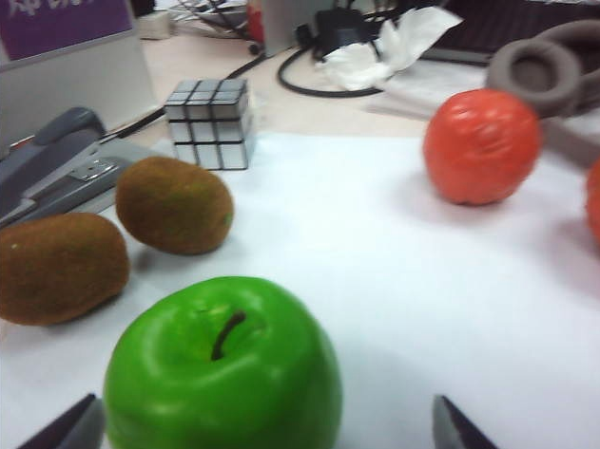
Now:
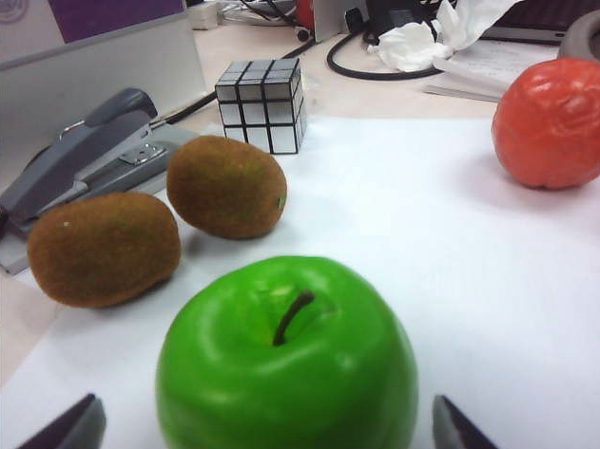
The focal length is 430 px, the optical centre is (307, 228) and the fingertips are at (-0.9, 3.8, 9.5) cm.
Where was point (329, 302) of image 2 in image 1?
[261, 320]
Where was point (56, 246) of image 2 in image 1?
[4, 268]
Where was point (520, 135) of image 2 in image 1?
[444, 158]
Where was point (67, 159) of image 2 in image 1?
[14, 178]
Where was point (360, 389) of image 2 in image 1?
[285, 397]
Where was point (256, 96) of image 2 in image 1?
[204, 115]
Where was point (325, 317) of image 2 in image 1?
[257, 334]
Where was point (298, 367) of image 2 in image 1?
[230, 379]
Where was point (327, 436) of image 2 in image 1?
[255, 438]
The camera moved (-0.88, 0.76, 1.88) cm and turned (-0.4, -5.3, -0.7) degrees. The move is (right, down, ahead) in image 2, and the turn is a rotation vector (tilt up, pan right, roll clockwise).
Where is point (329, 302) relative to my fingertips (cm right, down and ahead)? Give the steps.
Match in image 1: (261, 320)
Lens distortion: small
With the camera's turn undone = (261, 320) rotated by (0.4, 5.3, 0.7) degrees = (300, 316)
Shift in x = 300 - 329 = -29 px
Pixels from centre = 300 - 307 = -7 px
Depth = (focal length * move right - pixels from centre * move ahead) / shift = (430 * (-0.88) - (-7) * 1.88) / (-29) = (-378.4 - (-13.16)) / (-29) = -365.24 / (-29) = 12.6 cm
Right of the camera = (x - centre x) * depth / focal length = (329 - 307) * 12.6 / 430 = 0.6 cm
Down from the camera = (y - centre y) * depth / focal length = (302 - 228) * 12.6 / 430 = 2.2 cm
Offset = (right, down, depth) - fingertips = (0.6, 2.2, 12.6) - (-0.9, 3.8, 9.5) = (1.5, -1.6, 3.1) cm
Would closing now pinch that exact spot? no
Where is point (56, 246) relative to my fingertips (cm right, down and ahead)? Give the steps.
Match in image 1: (4, 268)
Lens distortion: small
With the camera's turn undone = (4, 268) rotated by (0.4, 5.3, 0.7) degrees = (60, 260)
Shift in y = 260 - 246 = 14 px
Pixels from centre = 260 - 228 = 32 px
Depth = (focal length * move down - pixels from centre * move ahead) / shift = (430 * 0.76 - 32 * 1.88) / 14 = (326.8 - 60.16) / 14 = 266.64 / 14 = 19.0 cm
Right of the camera = (x - centre x) * depth / focal length = (56 - 307) * 19.0 / 430 = -11.1 cm
Down from the camera = (y - centre y) * depth / focal length = (246 - 228) * 19.0 / 430 = 0.8 cm
Offset = (right, down, depth) - fingertips = (-11.1, 0.8, 19.0) - (-0.9, 3.8, 9.5) = (-10.2, -3.0, 9.5) cm
Would closing now pinch that exact spot? no
